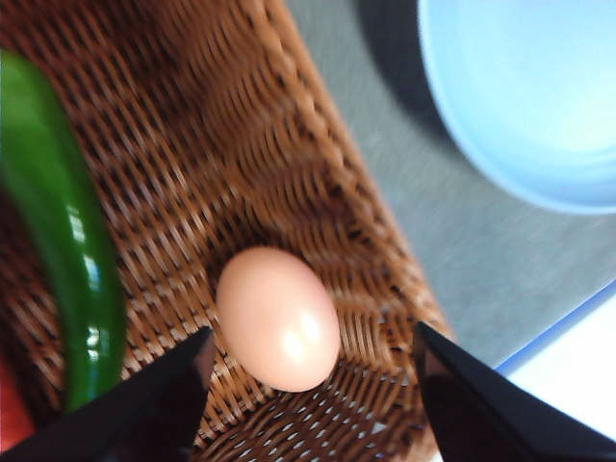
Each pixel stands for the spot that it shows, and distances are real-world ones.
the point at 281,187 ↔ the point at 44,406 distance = 5 inches.
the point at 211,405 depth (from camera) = 8 inches.
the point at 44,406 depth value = 7 inches.
